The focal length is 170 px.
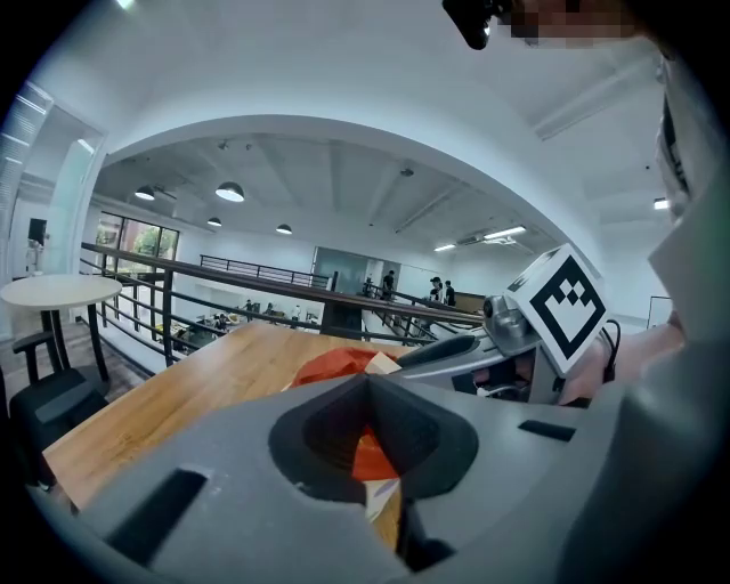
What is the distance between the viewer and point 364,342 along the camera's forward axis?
98.5 cm

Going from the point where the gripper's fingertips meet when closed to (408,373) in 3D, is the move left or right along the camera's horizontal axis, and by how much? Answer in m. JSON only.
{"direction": "right", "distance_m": 0.031}

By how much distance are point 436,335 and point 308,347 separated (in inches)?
75.60

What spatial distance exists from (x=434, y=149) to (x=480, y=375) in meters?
1.504

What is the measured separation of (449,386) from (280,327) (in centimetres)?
97.5

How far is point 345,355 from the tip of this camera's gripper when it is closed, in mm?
139

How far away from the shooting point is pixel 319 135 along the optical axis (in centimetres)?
105.3

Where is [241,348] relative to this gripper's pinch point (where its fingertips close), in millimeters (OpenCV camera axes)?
(-499, 183, 476)

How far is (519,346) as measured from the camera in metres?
0.093

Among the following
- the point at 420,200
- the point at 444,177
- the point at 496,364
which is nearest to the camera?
the point at 496,364

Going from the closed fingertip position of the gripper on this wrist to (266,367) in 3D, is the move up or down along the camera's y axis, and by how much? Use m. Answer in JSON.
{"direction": "down", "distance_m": 0.218}

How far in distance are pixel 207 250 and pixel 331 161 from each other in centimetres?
615.6

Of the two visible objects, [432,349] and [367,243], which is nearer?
[432,349]

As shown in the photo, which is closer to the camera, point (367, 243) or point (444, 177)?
point (444, 177)

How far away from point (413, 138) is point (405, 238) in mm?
5356

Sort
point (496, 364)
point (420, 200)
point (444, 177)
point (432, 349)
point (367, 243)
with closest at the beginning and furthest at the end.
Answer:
1. point (496, 364)
2. point (432, 349)
3. point (444, 177)
4. point (420, 200)
5. point (367, 243)

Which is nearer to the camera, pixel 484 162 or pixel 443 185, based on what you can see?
pixel 484 162

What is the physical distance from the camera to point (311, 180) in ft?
14.118

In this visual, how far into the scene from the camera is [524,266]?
3.936 m

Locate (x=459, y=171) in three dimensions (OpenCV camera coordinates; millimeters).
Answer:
(801, -996, 1178)

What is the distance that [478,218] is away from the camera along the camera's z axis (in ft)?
13.447

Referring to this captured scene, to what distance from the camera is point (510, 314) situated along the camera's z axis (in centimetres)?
12.5

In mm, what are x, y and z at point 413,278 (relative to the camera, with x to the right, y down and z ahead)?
(1847, -401, 6290)

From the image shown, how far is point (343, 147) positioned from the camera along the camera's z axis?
2903mm

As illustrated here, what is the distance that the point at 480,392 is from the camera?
0.353 ft

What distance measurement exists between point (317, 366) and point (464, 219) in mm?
5607

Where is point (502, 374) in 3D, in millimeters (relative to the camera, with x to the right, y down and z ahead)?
(104, 64, 101)
